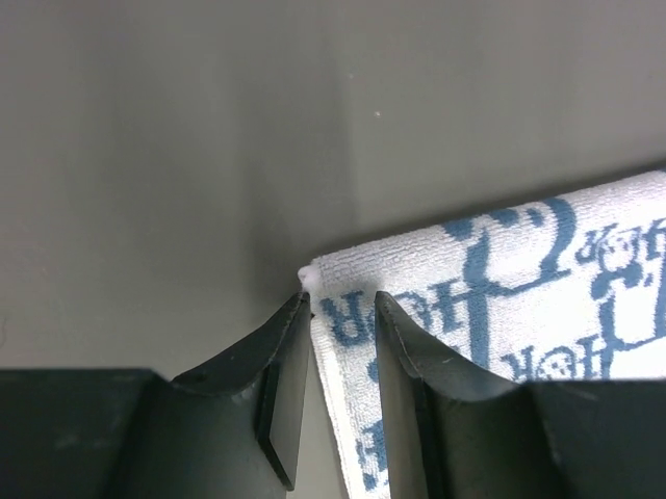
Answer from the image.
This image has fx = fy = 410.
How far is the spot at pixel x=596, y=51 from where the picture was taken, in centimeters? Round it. 16 centimetres
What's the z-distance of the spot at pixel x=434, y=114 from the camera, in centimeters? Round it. 15 centimetres
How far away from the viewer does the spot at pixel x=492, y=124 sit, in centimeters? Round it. 16 centimetres
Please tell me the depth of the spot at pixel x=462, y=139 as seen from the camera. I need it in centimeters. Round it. 15 centimetres
